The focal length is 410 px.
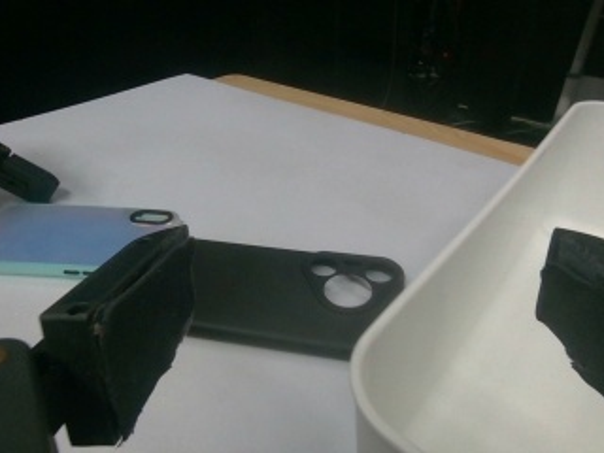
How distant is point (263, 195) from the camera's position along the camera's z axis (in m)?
0.36

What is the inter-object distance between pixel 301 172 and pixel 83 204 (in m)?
0.19

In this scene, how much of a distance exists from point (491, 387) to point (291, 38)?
1542mm

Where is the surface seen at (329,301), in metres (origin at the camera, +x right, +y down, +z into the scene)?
(0.016, 0.043, 0.237)

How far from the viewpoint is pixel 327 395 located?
0.657 feet

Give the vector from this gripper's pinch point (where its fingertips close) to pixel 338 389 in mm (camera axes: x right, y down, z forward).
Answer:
(4, 75, 91)

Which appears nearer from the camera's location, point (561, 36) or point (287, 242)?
point (287, 242)

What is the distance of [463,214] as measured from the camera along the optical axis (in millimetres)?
320

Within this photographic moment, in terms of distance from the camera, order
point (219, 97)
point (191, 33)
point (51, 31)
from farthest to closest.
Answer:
1. point (191, 33)
2. point (51, 31)
3. point (219, 97)

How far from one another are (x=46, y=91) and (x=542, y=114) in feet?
6.36

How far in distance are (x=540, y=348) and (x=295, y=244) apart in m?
0.17

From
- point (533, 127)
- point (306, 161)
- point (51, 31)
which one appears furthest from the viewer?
point (533, 127)

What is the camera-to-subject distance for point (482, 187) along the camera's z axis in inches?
13.92

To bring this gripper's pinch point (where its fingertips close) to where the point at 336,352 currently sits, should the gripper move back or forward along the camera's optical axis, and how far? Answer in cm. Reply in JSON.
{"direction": "forward", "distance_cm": 10.7}

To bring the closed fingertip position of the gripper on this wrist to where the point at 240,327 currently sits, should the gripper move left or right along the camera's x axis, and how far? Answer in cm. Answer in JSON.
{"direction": "left", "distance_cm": 4.8}

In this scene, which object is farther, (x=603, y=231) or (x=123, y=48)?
(x=123, y=48)

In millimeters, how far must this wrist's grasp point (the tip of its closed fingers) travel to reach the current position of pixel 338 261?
154

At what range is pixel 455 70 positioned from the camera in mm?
1968

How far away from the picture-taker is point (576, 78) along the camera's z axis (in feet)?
4.53

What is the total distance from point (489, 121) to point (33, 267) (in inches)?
72.54

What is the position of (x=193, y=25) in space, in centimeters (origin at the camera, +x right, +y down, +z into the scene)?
(-34.4, -64.1, 132.1)

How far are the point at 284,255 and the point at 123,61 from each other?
1123 millimetres

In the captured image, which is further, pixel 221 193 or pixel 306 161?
pixel 306 161

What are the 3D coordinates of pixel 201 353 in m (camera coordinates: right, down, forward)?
(-0.054, 0.069, 0.225)

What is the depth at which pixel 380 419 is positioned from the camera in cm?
9.2

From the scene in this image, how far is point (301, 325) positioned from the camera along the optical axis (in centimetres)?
22.4

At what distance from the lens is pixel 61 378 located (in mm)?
68
